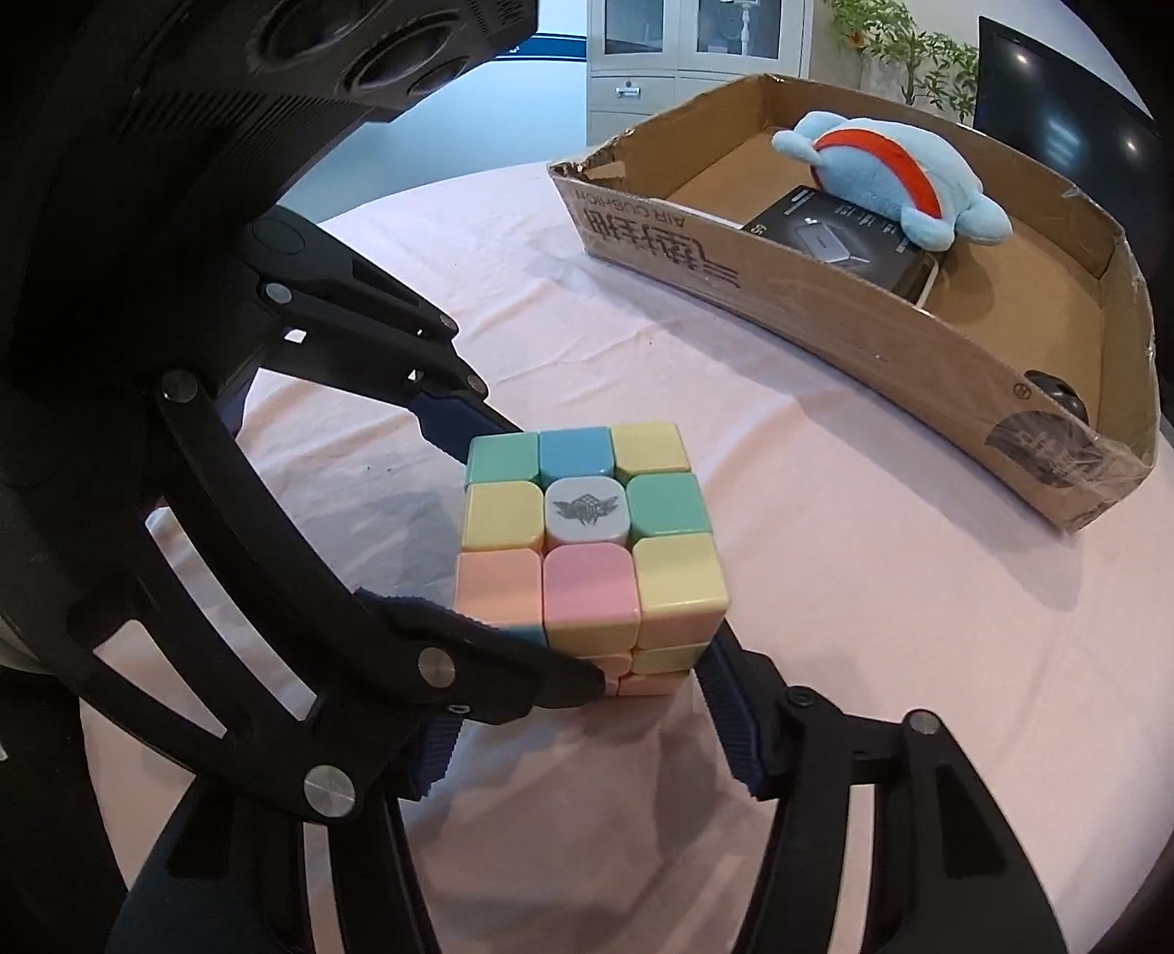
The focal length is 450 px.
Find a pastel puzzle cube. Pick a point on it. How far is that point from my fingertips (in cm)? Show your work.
Where the fingertips would meet: pixel (587, 608), depth ≈ 12.9 cm
Pastel puzzle cube: pixel (588, 551), depth ≈ 9.4 cm
Forward = object depth - fingertip depth = 9.4 - 12.9 = -3.5 cm
Right of the fingertips ≈ 0.0 cm
Down from the fingertips ≈ -2.2 cm
Straight-line distance = √(forward² + right² + down²) = √((-3.5)² + 0.0² + (-2.2)²) = 4.1 cm
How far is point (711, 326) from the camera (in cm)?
27.5
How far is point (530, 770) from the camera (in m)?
0.116
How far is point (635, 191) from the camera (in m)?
0.325
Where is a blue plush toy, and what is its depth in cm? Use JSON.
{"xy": [902, 173], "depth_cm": 18.0}
